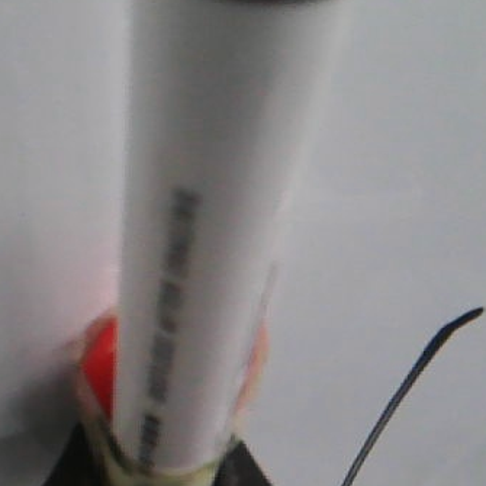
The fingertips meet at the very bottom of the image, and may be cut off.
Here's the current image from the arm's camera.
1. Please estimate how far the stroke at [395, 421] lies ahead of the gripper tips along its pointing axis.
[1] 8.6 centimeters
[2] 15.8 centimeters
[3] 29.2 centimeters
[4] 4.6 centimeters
[4] 4.6 centimeters
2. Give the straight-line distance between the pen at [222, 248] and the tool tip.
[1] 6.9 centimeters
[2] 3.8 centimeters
[1] 6.9 centimeters
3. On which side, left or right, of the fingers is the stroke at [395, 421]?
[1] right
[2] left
[1] right
